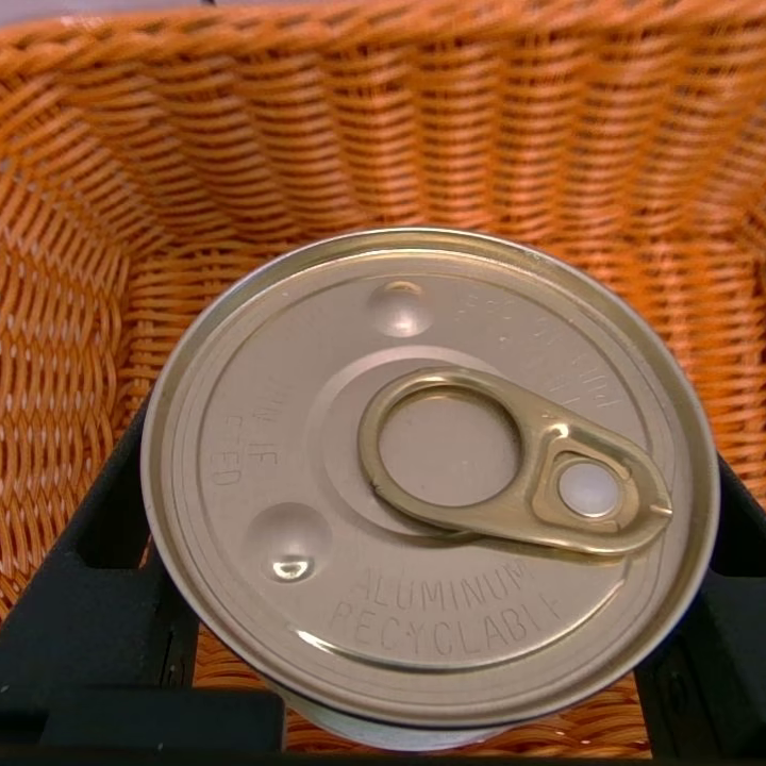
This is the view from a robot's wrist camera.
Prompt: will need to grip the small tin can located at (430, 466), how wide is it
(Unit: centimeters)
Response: 6.6 cm

